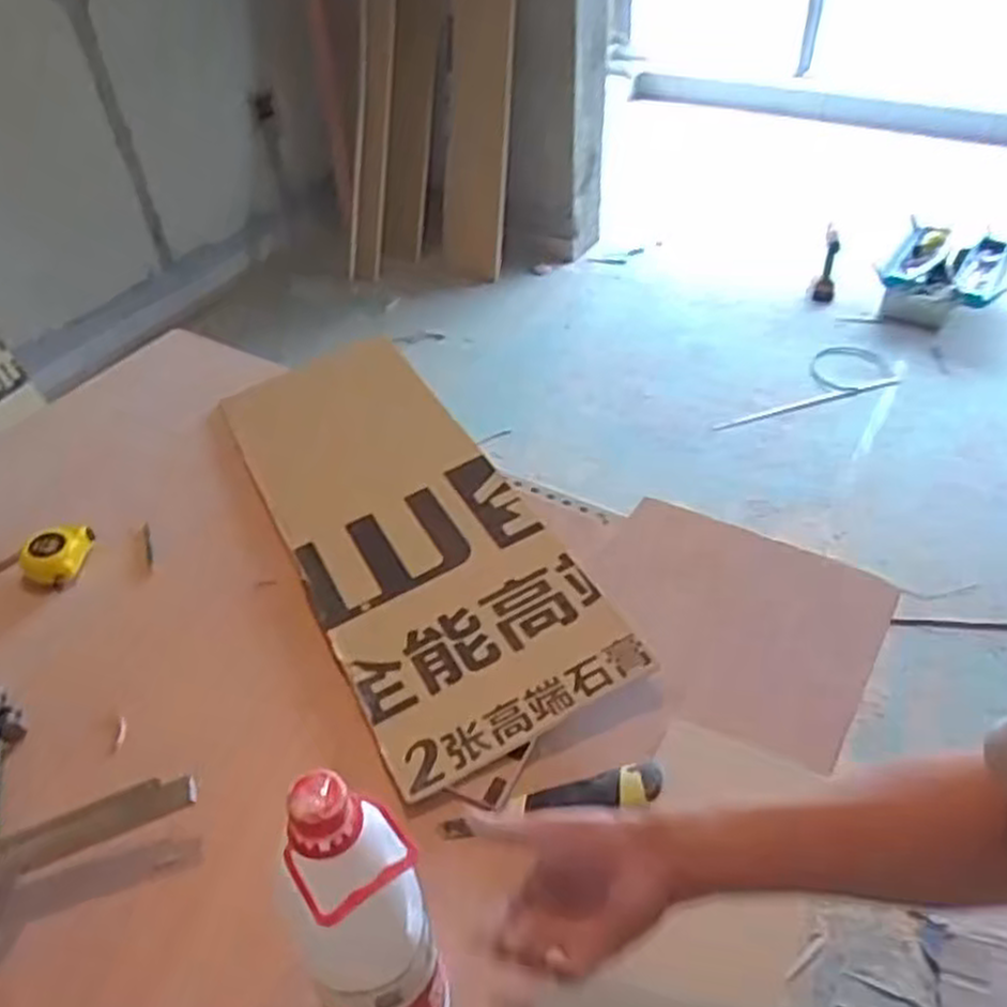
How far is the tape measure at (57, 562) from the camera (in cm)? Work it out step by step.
Edges: (17, 558), (88, 558)
Physical size: about 8.6 cm
Size in the image = 88 - 17 = 71 px
Focal length: about 850 px
Depth = focal length * physical size / size in the image = 850 * 8.6 / 71 = 103.0 cm
